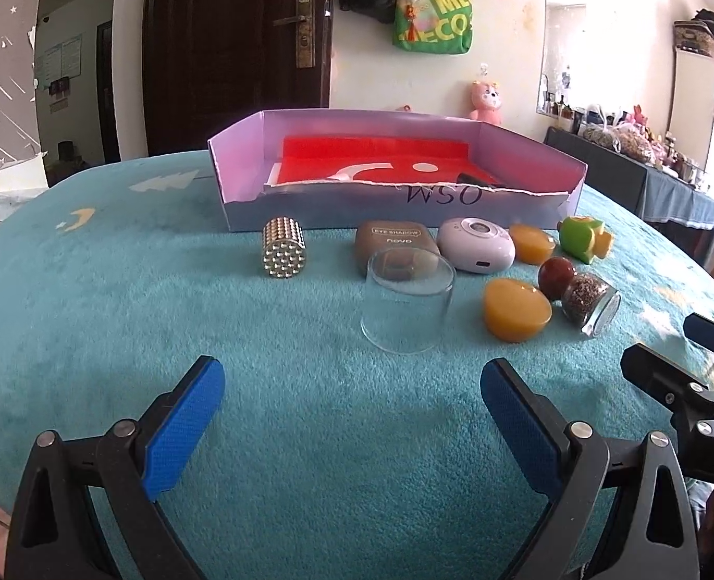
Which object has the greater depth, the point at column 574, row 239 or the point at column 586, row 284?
the point at column 574, row 239

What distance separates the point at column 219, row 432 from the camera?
approx. 9.9cm

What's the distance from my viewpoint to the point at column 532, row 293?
approx. 14.7cm

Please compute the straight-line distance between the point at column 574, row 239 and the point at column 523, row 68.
approx. 146.5cm

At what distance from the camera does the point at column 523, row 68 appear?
approx. 109.2cm

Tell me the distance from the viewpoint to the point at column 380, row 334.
approx. 13.7cm

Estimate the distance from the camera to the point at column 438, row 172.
approx. 36.6cm

